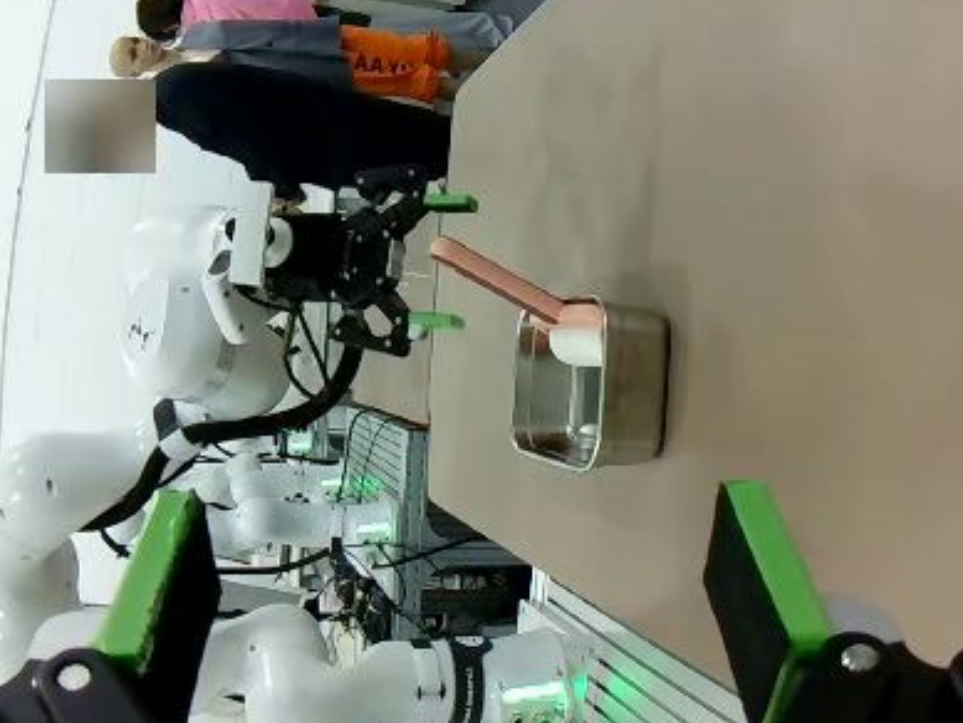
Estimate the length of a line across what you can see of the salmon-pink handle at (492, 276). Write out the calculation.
Actual size: about 11.1 cm
Edges: (433, 243), (560, 315)
Apparent size = sqrt((560 - 433)^2 + (315 - 243)^2) = 146 px
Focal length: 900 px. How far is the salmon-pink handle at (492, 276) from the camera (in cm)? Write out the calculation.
Depth = focal length * actual size / apparent size = 900 * 11.1 / 146 = 68.4 cm
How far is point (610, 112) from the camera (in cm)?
77.2
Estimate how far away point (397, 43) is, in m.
3.409
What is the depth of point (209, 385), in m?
0.746
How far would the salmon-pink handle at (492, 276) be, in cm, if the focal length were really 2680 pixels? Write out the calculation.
Depth = focal length * actual size / apparent size = 2680 * 11.1 / 146 = 203.8 cm
